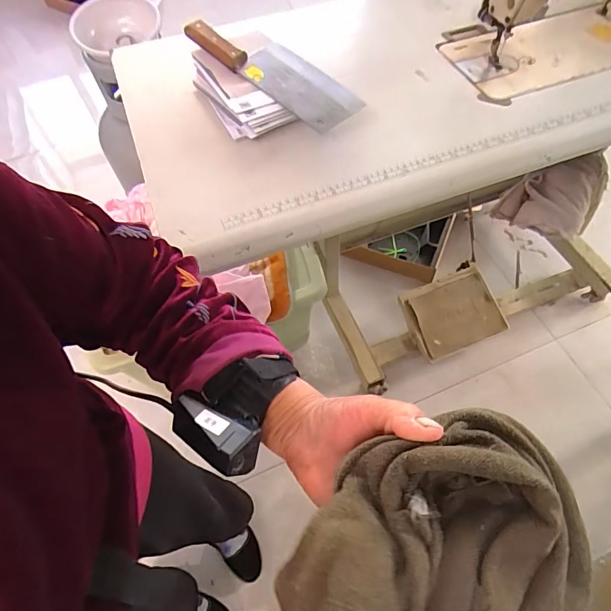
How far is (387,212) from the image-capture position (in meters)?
0.586

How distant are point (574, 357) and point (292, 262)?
0.926 m

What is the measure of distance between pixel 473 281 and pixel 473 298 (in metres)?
0.066

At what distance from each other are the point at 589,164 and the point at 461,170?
0.378 metres

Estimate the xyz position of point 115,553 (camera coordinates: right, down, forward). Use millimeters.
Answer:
(-143, 186, 321)

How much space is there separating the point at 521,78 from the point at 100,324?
0.767 metres

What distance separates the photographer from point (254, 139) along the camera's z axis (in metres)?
0.632

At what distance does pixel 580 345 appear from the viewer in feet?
4.289

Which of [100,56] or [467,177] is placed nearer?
[467,177]

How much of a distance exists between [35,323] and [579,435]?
4.523 ft

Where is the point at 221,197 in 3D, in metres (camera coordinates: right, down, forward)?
(-0.113, -0.145, 0.582)

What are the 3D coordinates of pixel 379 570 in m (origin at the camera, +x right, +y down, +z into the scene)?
(0.032, 0.117, 0.186)

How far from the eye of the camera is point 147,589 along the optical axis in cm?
88.6

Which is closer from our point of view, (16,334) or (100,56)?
(16,334)

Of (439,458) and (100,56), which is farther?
(100,56)

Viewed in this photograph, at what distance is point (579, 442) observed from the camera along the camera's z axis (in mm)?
1179

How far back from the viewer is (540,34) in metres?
0.754

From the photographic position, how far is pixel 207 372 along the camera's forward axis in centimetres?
31.0

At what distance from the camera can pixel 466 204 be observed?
1.346 metres

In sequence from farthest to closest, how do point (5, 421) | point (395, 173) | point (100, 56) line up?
point (100, 56)
point (395, 173)
point (5, 421)

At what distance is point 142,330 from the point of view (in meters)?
0.330

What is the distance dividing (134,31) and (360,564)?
1.236 meters

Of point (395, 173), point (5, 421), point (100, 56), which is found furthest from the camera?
point (100, 56)
